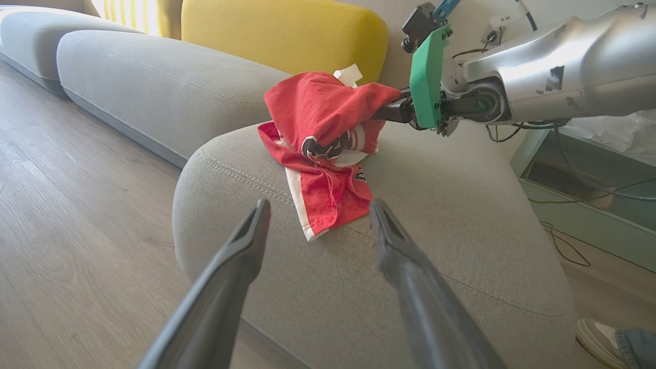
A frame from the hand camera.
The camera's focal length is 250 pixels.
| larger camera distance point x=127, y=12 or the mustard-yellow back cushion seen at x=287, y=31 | point x=127, y=12 |
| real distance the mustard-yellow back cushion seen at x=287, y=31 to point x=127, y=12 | 137 cm |
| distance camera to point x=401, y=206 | 32 cm |
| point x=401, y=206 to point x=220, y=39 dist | 147 cm |
